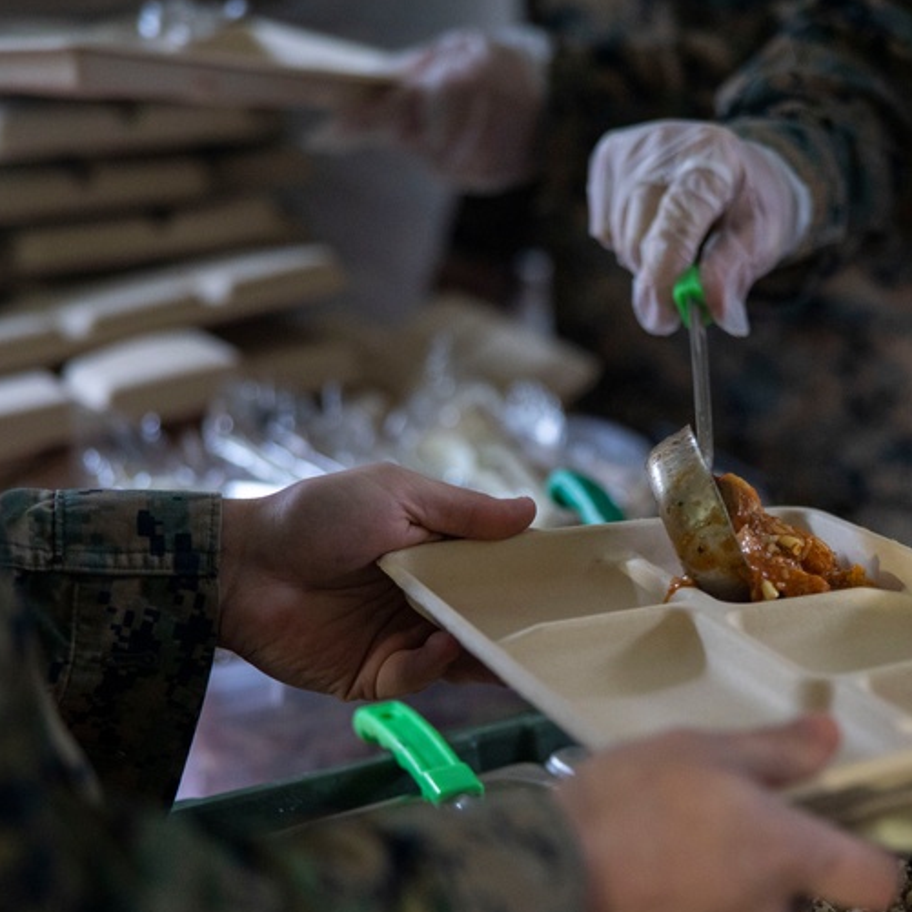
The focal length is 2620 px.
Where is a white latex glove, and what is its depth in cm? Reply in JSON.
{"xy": [463, 108], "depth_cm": 161.1}
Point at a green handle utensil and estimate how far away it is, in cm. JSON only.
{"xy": [698, 355], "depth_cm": 108.8}
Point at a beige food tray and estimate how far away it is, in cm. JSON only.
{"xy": [785, 650], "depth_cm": 91.3}
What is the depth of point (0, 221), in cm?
173.2
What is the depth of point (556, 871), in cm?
75.7
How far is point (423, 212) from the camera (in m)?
2.126
